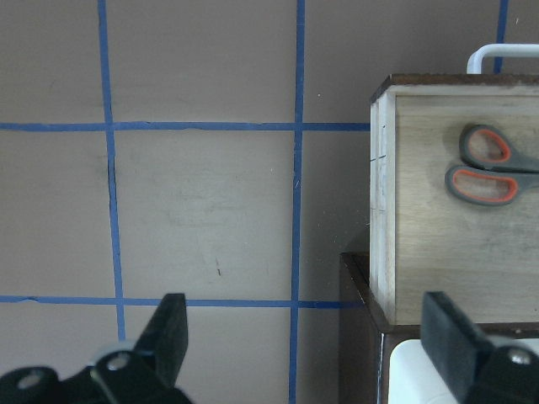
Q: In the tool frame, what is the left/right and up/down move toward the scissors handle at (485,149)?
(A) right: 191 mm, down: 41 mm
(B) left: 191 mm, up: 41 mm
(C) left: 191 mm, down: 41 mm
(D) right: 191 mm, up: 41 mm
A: (D) right: 191 mm, up: 41 mm
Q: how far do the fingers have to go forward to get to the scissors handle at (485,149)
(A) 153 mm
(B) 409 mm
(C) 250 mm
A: (C) 250 mm
